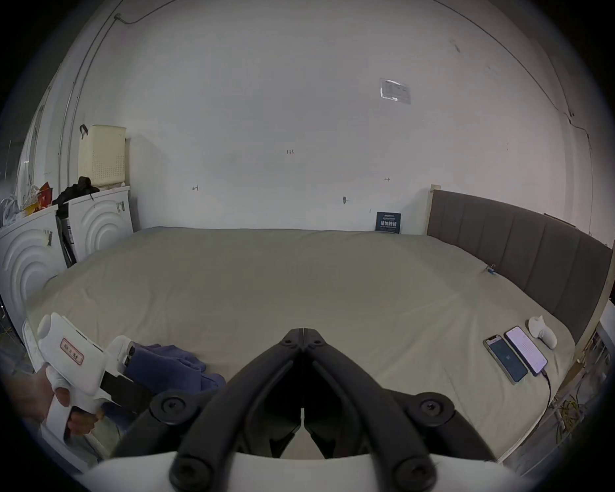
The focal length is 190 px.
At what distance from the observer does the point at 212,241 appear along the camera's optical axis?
837mm

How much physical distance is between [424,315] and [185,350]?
51.6 cm

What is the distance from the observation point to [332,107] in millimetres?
917

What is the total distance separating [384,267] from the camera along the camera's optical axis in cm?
61.5

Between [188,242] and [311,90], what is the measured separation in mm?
1107

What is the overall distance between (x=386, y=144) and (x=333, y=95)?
0.44 metres

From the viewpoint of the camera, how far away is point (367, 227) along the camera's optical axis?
1.16 m

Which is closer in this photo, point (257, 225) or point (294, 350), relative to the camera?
point (294, 350)

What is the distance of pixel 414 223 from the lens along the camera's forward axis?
1.15 meters

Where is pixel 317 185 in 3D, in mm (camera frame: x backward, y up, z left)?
(-1075, 359, -59)

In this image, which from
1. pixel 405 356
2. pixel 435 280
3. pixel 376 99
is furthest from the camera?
pixel 376 99

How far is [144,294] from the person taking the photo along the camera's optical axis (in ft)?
1.25

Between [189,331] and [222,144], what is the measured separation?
3.568ft

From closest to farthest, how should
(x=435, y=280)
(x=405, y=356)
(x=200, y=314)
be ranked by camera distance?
(x=405, y=356) < (x=200, y=314) < (x=435, y=280)

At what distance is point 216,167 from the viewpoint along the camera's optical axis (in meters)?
1.02

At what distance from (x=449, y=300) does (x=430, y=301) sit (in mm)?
66

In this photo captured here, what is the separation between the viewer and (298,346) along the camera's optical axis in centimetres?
8.7

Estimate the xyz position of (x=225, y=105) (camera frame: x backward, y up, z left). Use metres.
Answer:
(-0.889, 0.890, 0.514)

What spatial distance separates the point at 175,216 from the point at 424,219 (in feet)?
5.76

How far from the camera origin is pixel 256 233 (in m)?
0.99

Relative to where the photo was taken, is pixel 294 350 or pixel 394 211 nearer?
pixel 294 350

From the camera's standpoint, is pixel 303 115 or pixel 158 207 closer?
pixel 303 115

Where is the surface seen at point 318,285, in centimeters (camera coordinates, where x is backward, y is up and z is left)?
(-50.4, -10.8, -2.9)
